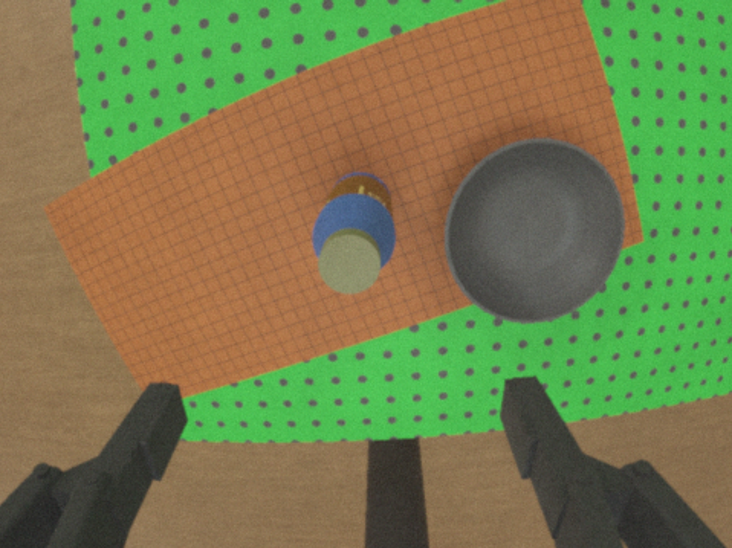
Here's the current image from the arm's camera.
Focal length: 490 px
Query: What depth would a depth sensor at the camera report for the bowl at (534, 231)?
a: 14.5 inches
b: 30.0 inches
Result: a
Query: Does the bottle at (352, 246) or the spot at pixel (583, 55) sit farther from the camera?
a: the bottle at (352, 246)
b: the spot at pixel (583, 55)
Result: b
Query: Report the depth value at the spot at pixel (2, 87).
a: 149.5 inches
b: 79.5 inches
c: 42.3 inches
Result: c
Query: I'm checking: the spot at pixel (12, 99) further than 20 inches from the camera?
a: Yes
b: No
Result: a
Query: Camera distance of the spot at pixel (310, 246)?
a: 6.8 inches
b: 15.0 inches
Result: b
